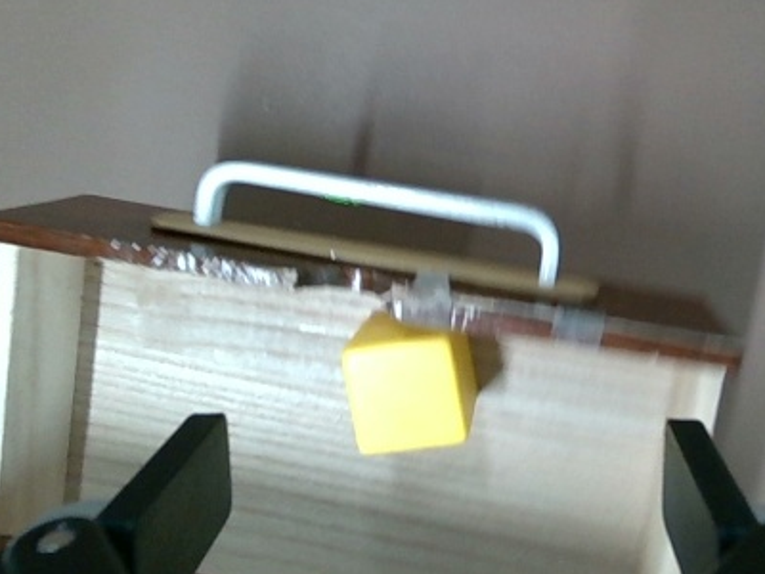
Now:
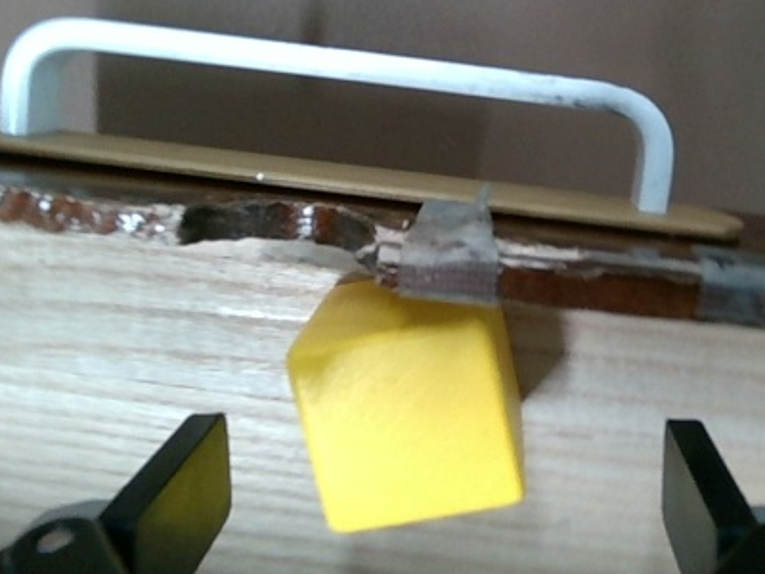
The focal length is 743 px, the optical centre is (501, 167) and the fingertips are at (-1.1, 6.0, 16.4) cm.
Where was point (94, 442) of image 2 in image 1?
[220, 404]
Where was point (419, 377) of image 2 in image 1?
[411, 369]
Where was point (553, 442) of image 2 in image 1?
[497, 420]
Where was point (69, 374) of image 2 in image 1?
[209, 361]
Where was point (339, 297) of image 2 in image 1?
[370, 323]
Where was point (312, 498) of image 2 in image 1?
[349, 446]
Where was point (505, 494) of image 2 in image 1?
[456, 437]
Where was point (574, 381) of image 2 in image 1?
[511, 383]
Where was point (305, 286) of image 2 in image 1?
[351, 315]
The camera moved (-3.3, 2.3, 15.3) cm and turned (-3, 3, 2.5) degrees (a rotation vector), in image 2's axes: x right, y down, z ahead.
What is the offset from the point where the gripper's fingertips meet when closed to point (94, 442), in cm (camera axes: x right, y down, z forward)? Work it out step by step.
In image 1: (220, 404)
Lens distortion: small
Corrected for the turn = (220, 404) rotated by (3, -3, -2.5) degrees = (189, 379)
Shift in x = 189 − 94 = 95 px
Pixels from centre = 189 − 501 = -312 px
Depth = (focal length × move right − pixels from centre × move ahead) ÷ shift = (743 × (-3.3) − (-312) × 15.3) ÷ 95 = (-2451.9 − (-4773.6)) ÷ 95 = 2321.7 ÷ 95 = 24.4 cm
Right of the camera ≈ -13.5 cm
Down from the camera ≈ 9.2 cm
From the fingertips = (right, down, depth) − fingertips = (-13.5, 9.2, 24.4) − (-1.1, 6.0, 16.4) = (-12.4, 3.2, 8.0) cm
Is that point where the fingertips would close? no
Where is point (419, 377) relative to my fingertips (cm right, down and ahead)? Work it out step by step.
In image 1: (411, 369)
Lens distortion: too large to triangulate
Depth ≈ 17.4 cm
Right of the camera = (x − centre x) × depth ÷ focal length = (419 − 501) × 17.4 ÷ 743 = -1.9 cm
Down from the camera = (y − centre y) × depth ÷ focal length = (377 − 167) × 17.4 ÷ 743 = 4.9 cm
From the fingertips = (right, down, depth) − fingertips = (-1.9, 4.9, 17.4) − (-1.1, 6.0, 16.4) = (-0.8, -1.1, 1.0) cm
Is that point where the fingertips would close? maybe
